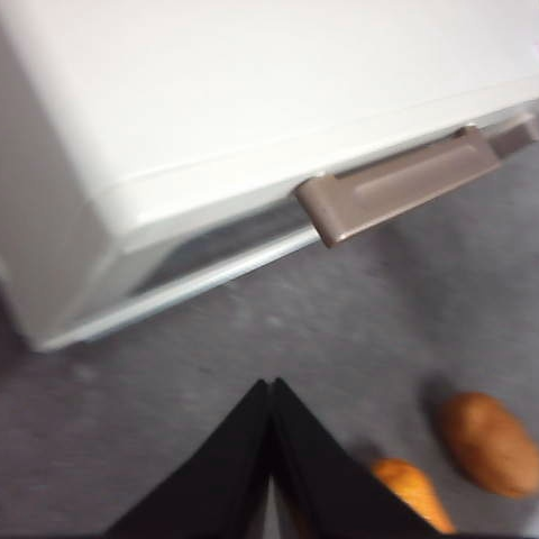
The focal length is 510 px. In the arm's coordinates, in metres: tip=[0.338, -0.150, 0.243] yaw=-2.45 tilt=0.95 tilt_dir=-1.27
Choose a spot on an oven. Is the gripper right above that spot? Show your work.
Oven: pixel (241, 101)
Where the gripper would land: (92, 481)
Offset right in the picture ≈ -0.010 m, ignoring height (the point only appears right of the landing spot because of the viewpoint)
Offset up in the picture ≈ 0.096 m
Picture right, in the arm's axes = (cos(yaw), sin(yaw)) = (cos(-2.45), sin(-2.45)) = (-0.770, -0.638)
Picture up, in the arm's axes = (-sin(yaw), cos(yaw)) = (0.638, -0.770)
Move = offset right × picture right + offset up × picture up = -0.010 × (-0.770, -0.638) + 0.096 × (0.638, -0.770) = (0.069, -0.068) m
Goal = tip + move = (0.338, -0.150) + (0.069, -0.068) = (0.407, -0.218) m
Distance to move = √(0.069² + (-0.068)²) = 0.097 m
Lined up (within 0.02 m)? 0.097 ≥ 0.02, so no
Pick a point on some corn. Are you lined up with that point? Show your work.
Corn: pixel (414, 494)
Where the gripper would land: (92, 481)
Offset right in the picture ≈ 0.210 m
Offset up in the picture ≈ -0.002 m
Picture right, in the arm's axes = (cos(yaw), sin(yaw)) = (cos(-2.45), sin(-2.45)) = (-0.770, -0.638)
Picture up, in the arm's axes = (-sin(yaw), cos(yaw)) = (0.638, -0.770)
Move = offset right × picture right + offset up × picture up = 0.210 × (-0.770, -0.638) + (-0.002) × (0.638, -0.770) = (-0.163, -0.132) m
Goal = tip + move = (0.338, -0.150) + (-0.163, -0.132) = (0.175, -0.282) m
Distance to move = √((-0.163)² + (-0.132)²) = 0.210 m
Lined up (within 0.02 m)? 0.210 ≥ 0.02, so no
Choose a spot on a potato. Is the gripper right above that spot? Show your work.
Potato: pixel (490, 444)
Where the gripper would land: (92, 481)
Offset right in the picture ≈ 0.289 m
Offset up in the picture ≈ 0.037 m
Picture right, in the arm's axes = (cos(yaw), sin(yaw)) = (cos(-2.45), sin(-2.45)) = (-0.770, -0.638)
Picture up, in the arm's axes = (-sin(yaw), cos(yaw)) = (0.638, -0.770)
Move = offset right × picture right + offset up × picture up = 0.289 × (-0.770, -0.638) + 0.037 × (0.638, -0.770) = (-0.199, -0.213) m
Goal = tip + move = (0.338, -0.150) + (-0.199, -0.213) = (0.139, -0.363) m
Distance to move = √((-0.199)² + (-0.213)²) = 0.291 m
Lined up (within 0.02 m)? 0.291 ≥ 0.02, so no
